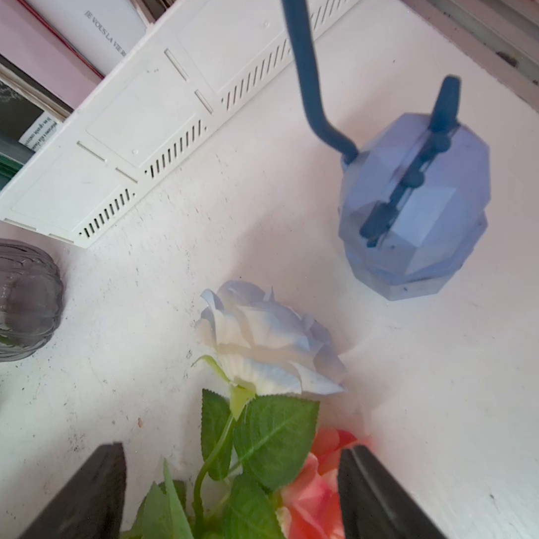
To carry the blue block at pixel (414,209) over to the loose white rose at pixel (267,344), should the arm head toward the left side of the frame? Yes
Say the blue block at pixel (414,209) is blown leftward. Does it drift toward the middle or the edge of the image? The middle
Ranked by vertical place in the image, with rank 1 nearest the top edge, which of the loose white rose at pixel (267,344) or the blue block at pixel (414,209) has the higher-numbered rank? The loose white rose
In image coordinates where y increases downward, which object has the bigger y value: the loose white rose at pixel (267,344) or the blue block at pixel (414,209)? The loose white rose
